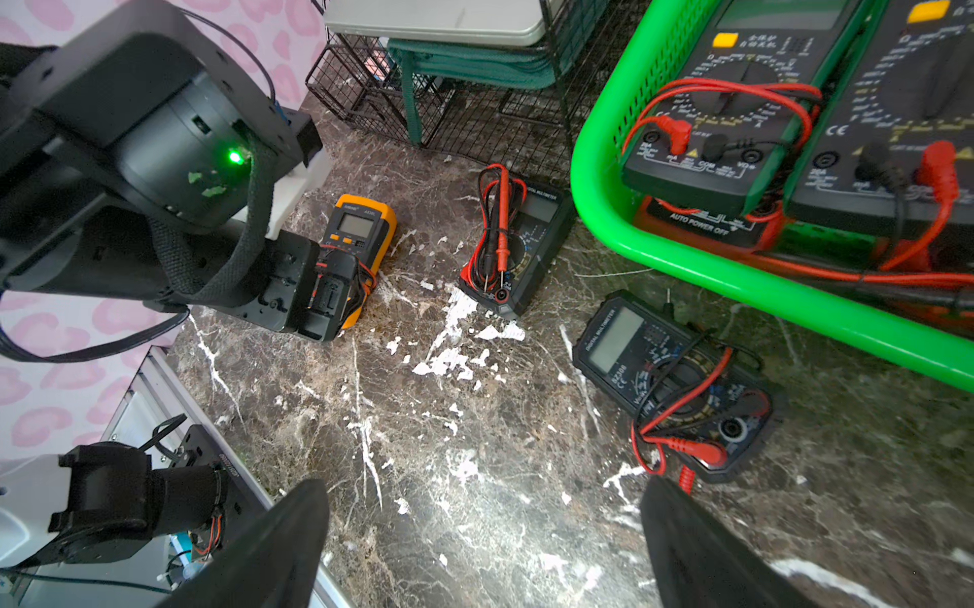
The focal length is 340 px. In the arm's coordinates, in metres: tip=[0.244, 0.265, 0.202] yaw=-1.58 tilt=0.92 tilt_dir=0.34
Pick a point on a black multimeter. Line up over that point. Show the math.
Black multimeter: at (766, 41)
Going straight down, the gripper lands at: (589, 471)
Error right in the image ≈ 0.144 m
Error up in the image ≈ 0.234 m
Image right, in the arm's axes = (cos(yaw), sin(yaw)) = (cos(-1.58), sin(-1.58)) = (-0.009, -1.000)
Image up, in the arm's axes = (-sin(yaw), cos(yaw)) = (1.000, -0.009)
Move = error right × image right + error up × image up = 0.144 × (-0.009, -1.000) + 0.234 × (1.000, -0.009) = (0.233, -0.146) m
Target = tip + move = (0.244, 0.265) + (0.233, -0.146) = (0.477, 0.119) m
Distance to move = √(0.233² + (-0.146)²) = 0.275 m
Lined up before the move (within 0.02 m)? 0.275 ≥ 0.02, so no
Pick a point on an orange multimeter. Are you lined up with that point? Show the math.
Orange multimeter: at (360, 231)
Going straight down, the gripper lands at: (589, 471)
Error right in the image ≈ -0.220 m
Error up in the image ≈ 0.225 m
Image right, in the arm's axes = (cos(yaw), sin(yaw)) = (cos(-1.58), sin(-1.58)) = (-0.009, -1.000)
Image up, in the arm's axes = (-sin(yaw), cos(yaw)) = (1.000, -0.009)
Move = error right × image right + error up × image up = -0.220 × (-0.009, -1.000) + 0.225 × (1.000, -0.009) = (0.227, 0.218) m
Target = tip + move = (0.244, 0.265) + (0.227, 0.218) = (0.471, 0.483) m
Distance to move = √(0.227² + 0.218²) = 0.315 m
Lined up (within 0.02 m)? 0.315 ≥ 0.02, so no
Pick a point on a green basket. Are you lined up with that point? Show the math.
Green basket: at (606, 131)
Going straight down, the gripper lands at: (589, 471)
Error right in the image ≈ 0.046 m
Error up in the image ≈ 0.191 m
Image right, in the arm's axes = (cos(yaw), sin(yaw)) = (cos(-1.58), sin(-1.58)) = (-0.009, -1.000)
Image up, in the arm's axes = (-sin(yaw), cos(yaw)) = (1.000, -0.009)
Move = error right × image right + error up × image up = 0.046 × (-0.009, -1.000) + 0.191 × (1.000, -0.009) = (0.191, -0.048) m
Target = tip + move = (0.244, 0.265) + (0.191, -0.048) = (0.435, 0.217) m
Distance to move = √(0.191² + (-0.048)²) = 0.197 m
Lined up (within 0.02 m)? 0.197 ≥ 0.02, so no
